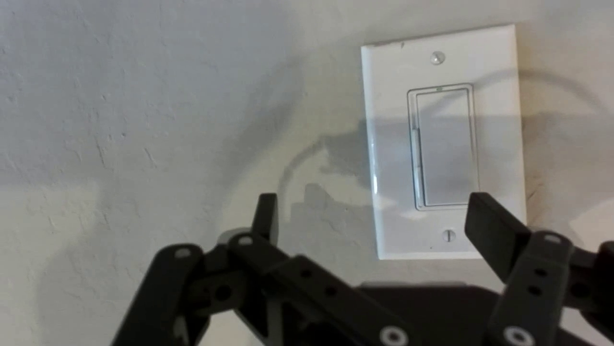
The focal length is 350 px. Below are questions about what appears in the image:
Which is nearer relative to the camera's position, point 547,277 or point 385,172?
point 547,277

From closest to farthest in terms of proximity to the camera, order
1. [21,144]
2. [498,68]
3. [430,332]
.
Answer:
1. [430,332]
2. [498,68]
3. [21,144]

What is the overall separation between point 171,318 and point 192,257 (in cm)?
2.4

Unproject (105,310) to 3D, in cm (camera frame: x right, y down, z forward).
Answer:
(-14.6, 9.8, 25.3)

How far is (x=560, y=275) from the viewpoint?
0.302 ft

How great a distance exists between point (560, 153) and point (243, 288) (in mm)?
179

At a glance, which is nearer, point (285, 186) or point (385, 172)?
point (385, 172)

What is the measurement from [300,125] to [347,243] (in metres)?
0.08

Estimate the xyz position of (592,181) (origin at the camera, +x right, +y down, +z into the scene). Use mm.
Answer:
(150, 4, 187)

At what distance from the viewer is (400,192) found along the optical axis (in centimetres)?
19.8

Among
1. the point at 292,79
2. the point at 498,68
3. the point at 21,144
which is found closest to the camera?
the point at 498,68

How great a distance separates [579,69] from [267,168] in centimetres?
17.9

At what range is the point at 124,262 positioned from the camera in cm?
24.7

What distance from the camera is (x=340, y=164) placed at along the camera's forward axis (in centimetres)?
21.2

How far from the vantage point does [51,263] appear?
0.26m

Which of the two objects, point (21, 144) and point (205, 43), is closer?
point (205, 43)

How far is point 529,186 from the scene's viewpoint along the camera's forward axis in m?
0.19

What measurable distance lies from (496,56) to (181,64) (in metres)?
0.19

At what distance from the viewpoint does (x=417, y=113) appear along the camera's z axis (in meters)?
0.19

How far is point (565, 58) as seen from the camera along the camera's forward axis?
0.19 meters

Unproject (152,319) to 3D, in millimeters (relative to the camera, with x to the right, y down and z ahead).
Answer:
(-36, 34, 81)

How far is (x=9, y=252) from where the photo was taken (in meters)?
0.27

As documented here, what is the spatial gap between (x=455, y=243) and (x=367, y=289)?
0.11 m
